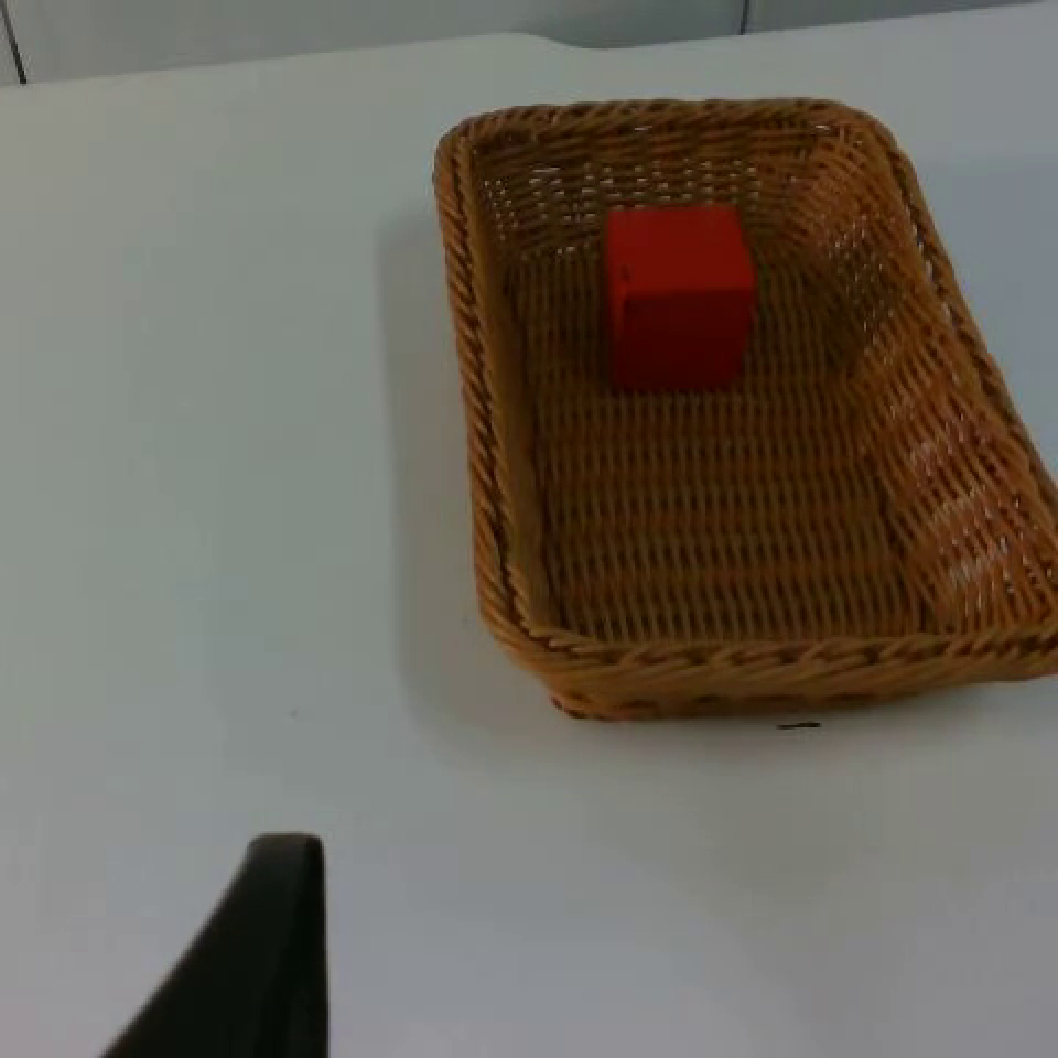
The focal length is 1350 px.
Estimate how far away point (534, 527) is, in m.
0.491
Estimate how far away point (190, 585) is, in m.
0.508
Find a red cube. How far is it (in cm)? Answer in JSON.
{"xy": [677, 296], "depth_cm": 50.5}
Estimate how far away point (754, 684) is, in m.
0.406
